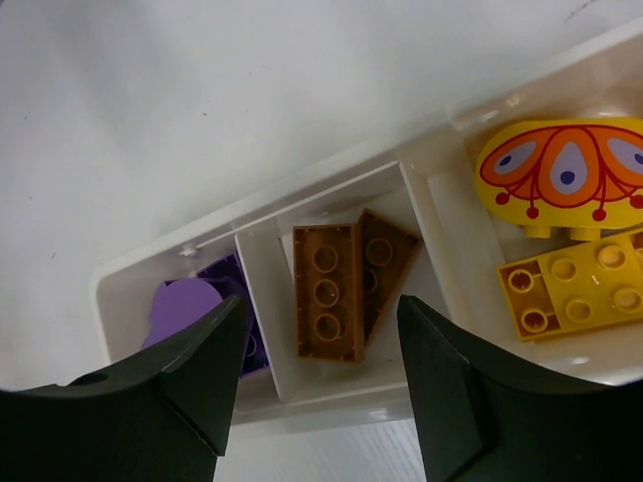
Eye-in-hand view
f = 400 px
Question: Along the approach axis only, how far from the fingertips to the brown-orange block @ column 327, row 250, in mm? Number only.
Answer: 40

